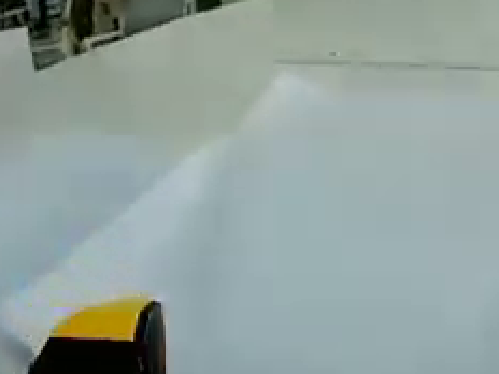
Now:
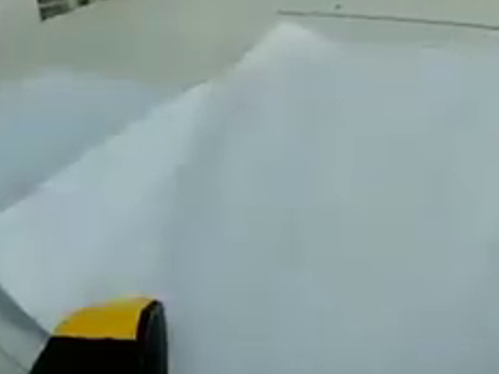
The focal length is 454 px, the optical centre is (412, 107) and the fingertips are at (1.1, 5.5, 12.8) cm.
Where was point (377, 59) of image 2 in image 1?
[374, 108]
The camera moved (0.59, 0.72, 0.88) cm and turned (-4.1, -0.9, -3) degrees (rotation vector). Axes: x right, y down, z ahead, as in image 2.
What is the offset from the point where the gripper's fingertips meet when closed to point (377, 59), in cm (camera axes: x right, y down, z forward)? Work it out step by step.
Match in image 1: (374, 108)
Lens distortion: too large to triangulate
Depth ~ 32.3 cm
Right of the camera = (x - centre x) * depth / focal length = (377 - 412) * 32.3 / 454 = -2.5 cm
Down from the camera = (y - centre y) * depth / focal length = (59 - 107) * 32.3 / 454 = -3.4 cm
Offset = (right, down, depth) - fingertips = (-2.5, -3.4, 32.3) - (1.1, 5.5, 12.8) = (-3.6, -8.9, 19.5) cm
Between the fingers? no
